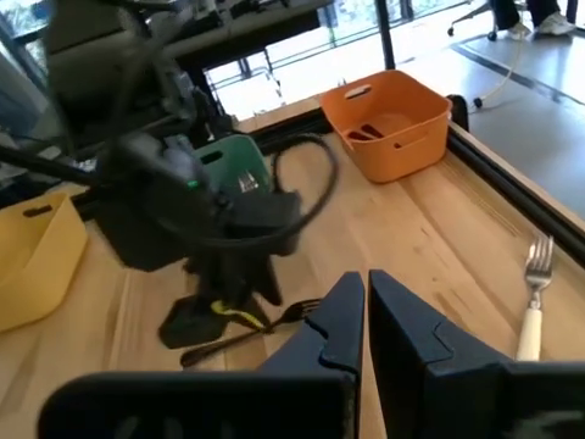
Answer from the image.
Camera distance of pixel (x=525, y=109)? Use centimetres. -> approximately 206.8 centimeters
Camera distance of pixel (x=544, y=360)? Use centimetres. -> approximately 30.8 centimeters
Camera distance of pixel (x=122, y=340)? Use centimetres. -> approximately 47.4 centimeters
Camera distance of pixel (x=144, y=220)? Use centimetres. -> approximately 23.2 centimeters
Camera distance of pixel (x=205, y=329)? Use centimetres. -> approximately 28.9 centimeters
Camera distance of pixel (x=488, y=71)? Use centimetres. -> approximately 251.6 centimeters
Camera distance of pixel (x=503, y=107)? Use centimetres. -> approximately 214.2 centimeters
